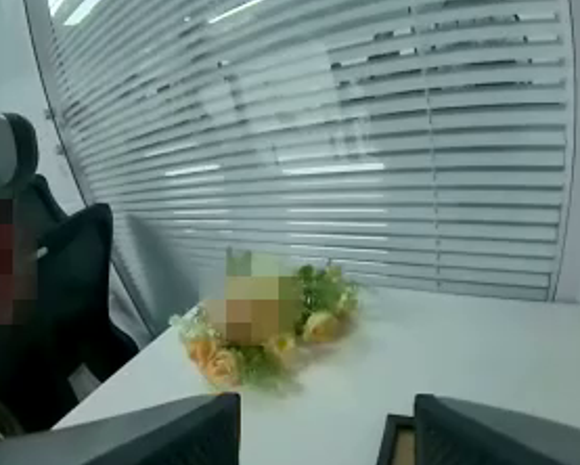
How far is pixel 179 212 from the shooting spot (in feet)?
2.264

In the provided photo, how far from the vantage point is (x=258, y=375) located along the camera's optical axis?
1.125 ft

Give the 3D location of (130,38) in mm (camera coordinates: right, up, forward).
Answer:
(-317, 376, 539)

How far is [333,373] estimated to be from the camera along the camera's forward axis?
0.322m

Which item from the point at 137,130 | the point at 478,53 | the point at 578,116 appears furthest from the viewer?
the point at 137,130

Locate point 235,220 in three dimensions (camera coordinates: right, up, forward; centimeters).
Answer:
(-10.4, 2.2, 60.3)

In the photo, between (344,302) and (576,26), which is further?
(344,302)

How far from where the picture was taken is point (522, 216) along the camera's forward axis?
0.326 metres

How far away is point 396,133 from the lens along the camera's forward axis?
37.5 centimetres

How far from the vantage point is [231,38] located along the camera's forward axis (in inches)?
17.13

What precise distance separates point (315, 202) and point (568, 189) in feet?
1.133

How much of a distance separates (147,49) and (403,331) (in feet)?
2.092

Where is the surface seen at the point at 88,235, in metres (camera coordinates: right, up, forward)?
(-0.502, -0.006, 0.732)

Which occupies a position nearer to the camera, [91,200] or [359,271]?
[359,271]

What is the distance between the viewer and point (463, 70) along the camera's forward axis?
11.93 inches

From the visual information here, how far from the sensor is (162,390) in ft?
1.189

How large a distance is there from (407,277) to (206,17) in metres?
0.509

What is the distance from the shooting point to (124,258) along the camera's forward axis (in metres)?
0.965

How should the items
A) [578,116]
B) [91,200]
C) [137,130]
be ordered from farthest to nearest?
[91,200] > [137,130] > [578,116]

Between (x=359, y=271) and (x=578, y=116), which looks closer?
(x=578, y=116)

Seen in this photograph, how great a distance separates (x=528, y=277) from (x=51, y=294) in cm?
92.2

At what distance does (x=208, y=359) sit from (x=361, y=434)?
187 millimetres

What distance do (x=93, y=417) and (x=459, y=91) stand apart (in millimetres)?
595
